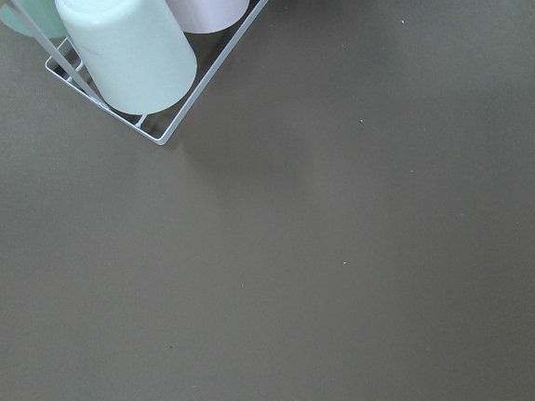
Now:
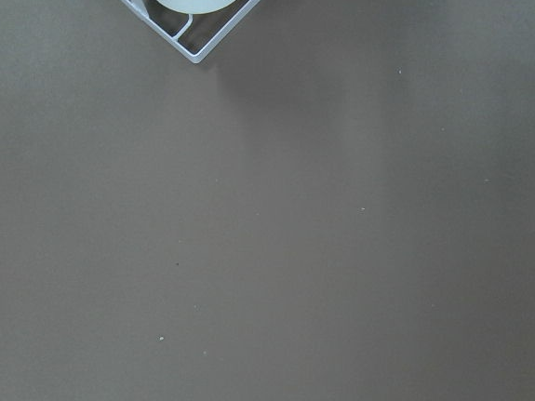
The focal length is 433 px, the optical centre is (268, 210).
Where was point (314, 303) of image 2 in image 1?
[312, 365]
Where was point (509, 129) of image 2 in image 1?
[478, 160]
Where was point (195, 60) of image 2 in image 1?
[161, 142]
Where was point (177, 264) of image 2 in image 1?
[171, 347]
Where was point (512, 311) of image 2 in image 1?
[508, 341]
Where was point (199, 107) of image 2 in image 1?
[171, 187]
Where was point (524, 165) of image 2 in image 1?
[498, 193]
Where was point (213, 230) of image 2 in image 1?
[202, 307]
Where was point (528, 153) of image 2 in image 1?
[500, 181]
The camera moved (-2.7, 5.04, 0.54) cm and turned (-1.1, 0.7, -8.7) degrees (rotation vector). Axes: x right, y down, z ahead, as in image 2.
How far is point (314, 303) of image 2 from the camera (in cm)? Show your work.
Match in image 1: (312, 365)
Lens distortion: small
Corrected for the turn = (312, 365) rotated by (1.1, -0.7, 8.7) degrees = (283, 360)
Disparity in y = 360 - 303 = 57 px
Pixels from centre = 360 - 210 = 150 px
Depth = (focal length * move down - pixels from centre * move ahead) / disparity = (433 * 5.04 - 150 * 0.54) / 57 = (2182.32 - 81) / 57 = 2101.32 / 57 = 36.9 cm
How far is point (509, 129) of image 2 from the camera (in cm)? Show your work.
Match in image 1: (478, 160)
Lens distortion: small
Corrected for the turn = (478, 160) rotated by (1.1, -0.7, 8.7) degrees = (478, 184)
Disparity in y = 184 - 129 = 55 px
Pixels from centre = 184 - 210 = -26 px
Depth = (focal length * move down - pixels from centre * move ahead) / disparity = (433 * 5.04 - (-26) * 0.54) / 55 = (2182.32 - (-14.04)) / 55 = 2196.36 / 55 = 39.9 cm
